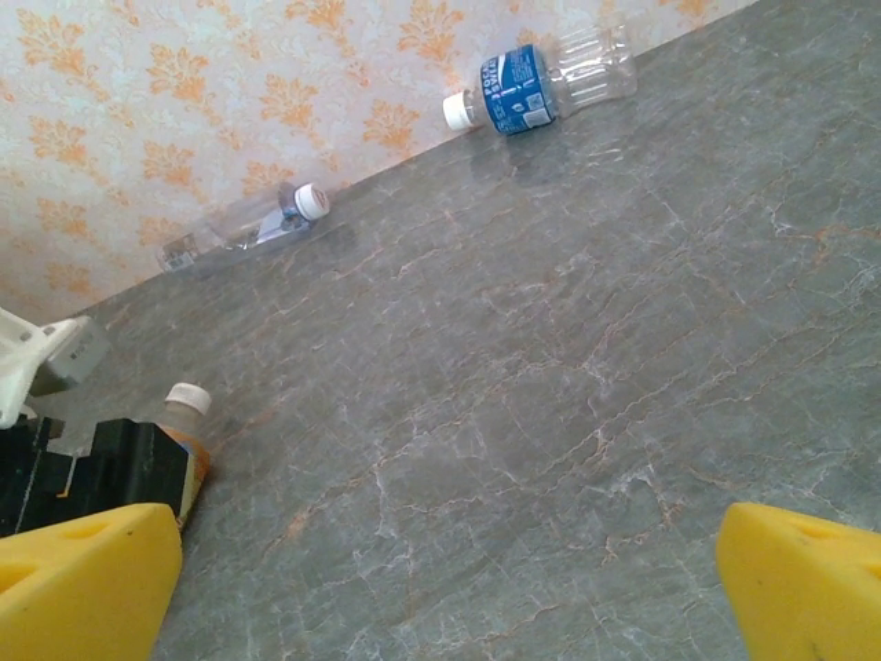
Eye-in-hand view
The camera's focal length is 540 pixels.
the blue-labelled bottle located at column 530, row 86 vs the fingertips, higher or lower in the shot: higher
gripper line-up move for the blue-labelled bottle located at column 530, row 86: right by 0.068 meters; up by 0.057 meters
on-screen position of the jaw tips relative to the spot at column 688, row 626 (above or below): above
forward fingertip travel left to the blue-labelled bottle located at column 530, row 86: 0.405 meters
